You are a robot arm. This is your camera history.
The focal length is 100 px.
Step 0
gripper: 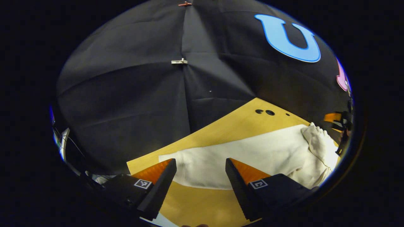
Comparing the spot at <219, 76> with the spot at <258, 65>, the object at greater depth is the spot at <219, 76>.
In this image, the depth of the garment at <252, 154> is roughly 238 mm.
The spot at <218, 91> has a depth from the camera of 675 mm.
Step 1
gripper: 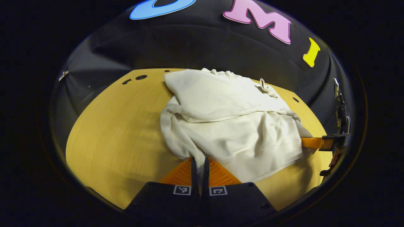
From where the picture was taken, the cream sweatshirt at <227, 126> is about 189 mm away.
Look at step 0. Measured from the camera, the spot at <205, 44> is 512 mm away.
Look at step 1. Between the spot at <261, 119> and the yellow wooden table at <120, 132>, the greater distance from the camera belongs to the spot at <261, 119>.
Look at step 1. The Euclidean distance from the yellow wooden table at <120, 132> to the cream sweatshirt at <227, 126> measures 223 mm.
